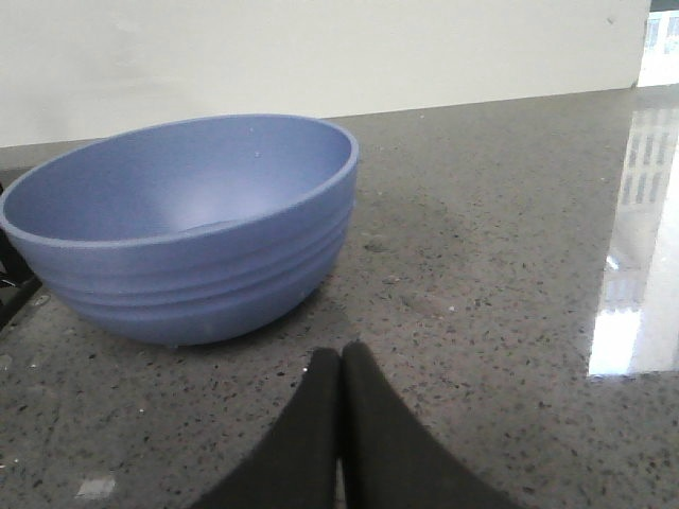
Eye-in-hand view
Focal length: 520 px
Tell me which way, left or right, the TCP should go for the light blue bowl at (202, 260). left
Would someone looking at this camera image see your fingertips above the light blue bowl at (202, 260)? no
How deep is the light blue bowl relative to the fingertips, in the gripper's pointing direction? 5.8 cm
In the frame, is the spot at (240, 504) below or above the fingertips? below
